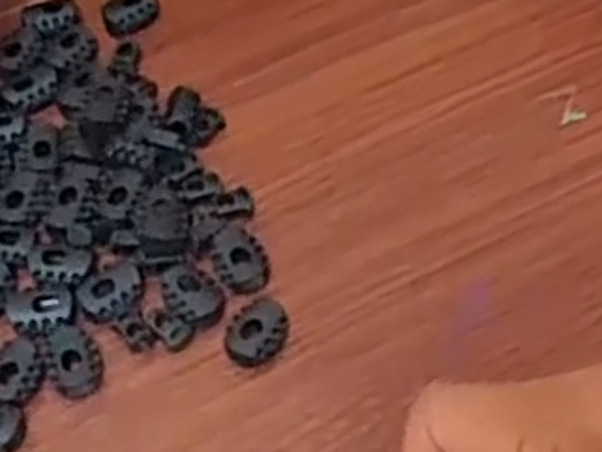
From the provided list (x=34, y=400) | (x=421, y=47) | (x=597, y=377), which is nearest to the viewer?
(x=597, y=377)

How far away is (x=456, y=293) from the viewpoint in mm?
377

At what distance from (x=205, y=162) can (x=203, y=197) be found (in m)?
0.02

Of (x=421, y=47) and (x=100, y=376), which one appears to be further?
(x=421, y=47)

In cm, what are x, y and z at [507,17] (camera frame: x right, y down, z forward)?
(7.6, -7.7, 43.9)

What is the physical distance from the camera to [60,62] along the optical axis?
42.4 cm

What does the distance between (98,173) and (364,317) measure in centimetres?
10.5

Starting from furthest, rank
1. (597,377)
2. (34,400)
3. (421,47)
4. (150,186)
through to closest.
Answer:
(421,47), (150,186), (34,400), (597,377)

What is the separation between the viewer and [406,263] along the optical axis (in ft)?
1.26

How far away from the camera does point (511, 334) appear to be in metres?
0.37

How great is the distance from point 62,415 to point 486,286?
142 millimetres

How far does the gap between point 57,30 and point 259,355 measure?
0.16 meters

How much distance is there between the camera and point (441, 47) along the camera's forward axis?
43.4cm

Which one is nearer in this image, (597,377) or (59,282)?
(597,377)

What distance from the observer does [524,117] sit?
0.41 metres

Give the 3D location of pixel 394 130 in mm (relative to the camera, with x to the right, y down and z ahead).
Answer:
(33, -34, 415)

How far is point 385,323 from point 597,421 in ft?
0.42

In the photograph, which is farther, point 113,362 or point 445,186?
point 445,186

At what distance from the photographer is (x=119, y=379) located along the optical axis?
1.177ft

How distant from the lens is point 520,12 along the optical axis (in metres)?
0.44

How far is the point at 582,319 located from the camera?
1.210 feet

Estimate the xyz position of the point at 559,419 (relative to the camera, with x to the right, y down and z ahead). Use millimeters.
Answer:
(55, 41, 250)

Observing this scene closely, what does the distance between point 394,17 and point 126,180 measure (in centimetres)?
12.6
